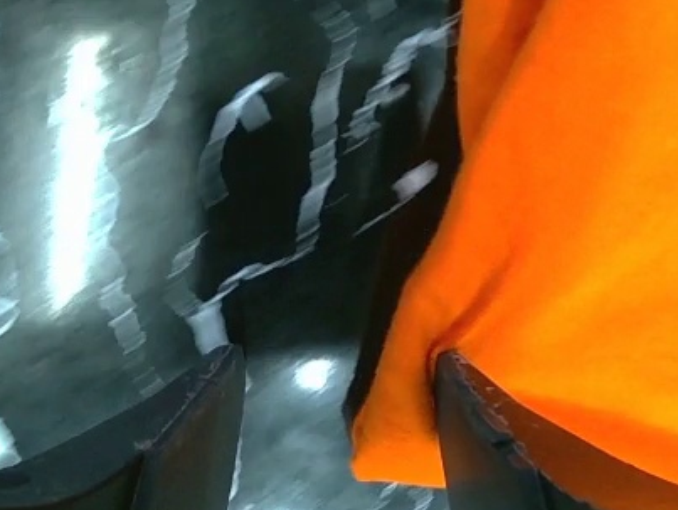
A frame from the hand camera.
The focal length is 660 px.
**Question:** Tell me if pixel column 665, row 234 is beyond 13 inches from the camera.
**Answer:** no

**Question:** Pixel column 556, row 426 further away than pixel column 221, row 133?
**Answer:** no

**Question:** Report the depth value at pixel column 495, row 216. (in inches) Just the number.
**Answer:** 5.7

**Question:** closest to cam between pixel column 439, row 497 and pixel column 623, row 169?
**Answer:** pixel column 623, row 169

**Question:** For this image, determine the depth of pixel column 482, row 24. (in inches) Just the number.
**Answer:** 5.2

